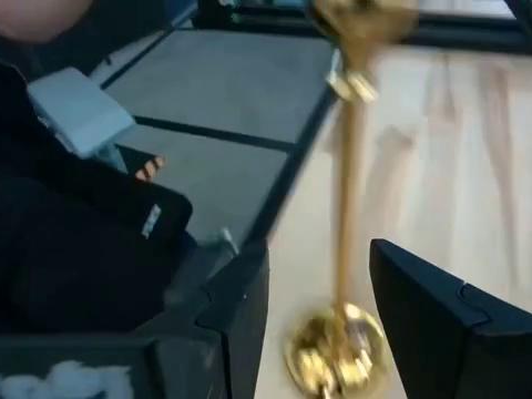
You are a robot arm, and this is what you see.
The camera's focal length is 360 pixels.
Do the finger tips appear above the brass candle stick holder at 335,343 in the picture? yes
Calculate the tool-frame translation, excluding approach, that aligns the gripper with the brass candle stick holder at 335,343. right 1.6 centimeters; down 11.0 centimeters
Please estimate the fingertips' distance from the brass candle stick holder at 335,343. about 14.0 centimeters
